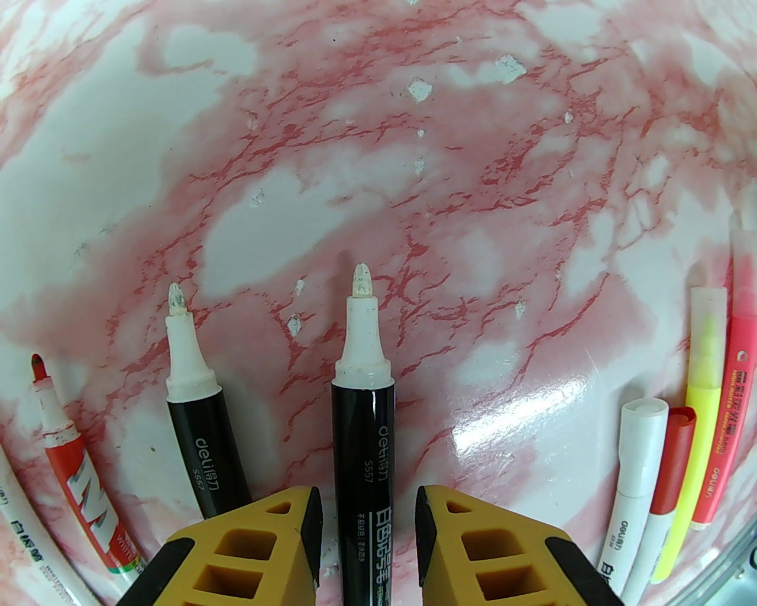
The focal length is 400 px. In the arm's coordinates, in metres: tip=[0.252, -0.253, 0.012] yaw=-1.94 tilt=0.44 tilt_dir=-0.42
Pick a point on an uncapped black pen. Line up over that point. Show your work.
Uncapped black pen: pixel (362, 415)
Spot straight below the gripper: (346, 489)
Error right in the picture ≈ 0.004 m
Error up in the picture ≈ 0.022 m
Picture right, in the arm's axes = (cos(yaw), sin(yaw)) = (cos(-1.94), sin(-1.94)) = (-0.361, -0.933)
Picture up, in the arm's axes = (-sin(yaw), cos(yaw)) = (0.933, -0.361)
Move = error right × picture right + error up × picture up = 0.004 × (-0.361, -0.933) + 0.022 × (0.933, -0.361) = (0.019, -0.012) m
Target = tip + move = (0.252, -0.253) + (0.019, -0.012) = (0.271, -0.265) m
Distance to move = √(0.019² + (-0.012)²) = 0.022 m
Lined up to begin with (within 0.02 m)? 0.022 ≥ 0.02, so no
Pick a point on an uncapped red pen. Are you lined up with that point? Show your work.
Uncapped red pen: pixel (70, 460)
Spot straight below the gripper: (346, 489)
Error right in the picture ≈ -0.081 m
Error up in the picture ≈ 0.001 m
Picture right, in the arm's axes = (cos(yaw), sin(yaw)) = (cos(-1.94), sin(-1.94)) = (-0.361, -0.933)
Picture up, in the arm's axes = (-sin(yaw), cos(yaw)) = (0.933, -0.361)
Move = error right × picture right + error up × picture up = -0.081 × (-0.361, -0.933) + 0.001 × (0.933, -0.361) = (0.030, 0.075) m
Target = tip + move = (0.252, -0.253) + (0.030, 0.075) = (0.282, -0.178) m
Distance to move = √(0.030² + 0.075²) = 0.081 m
Lined up (within 0.02 m)? 0.081 ≥ 0.02, so no
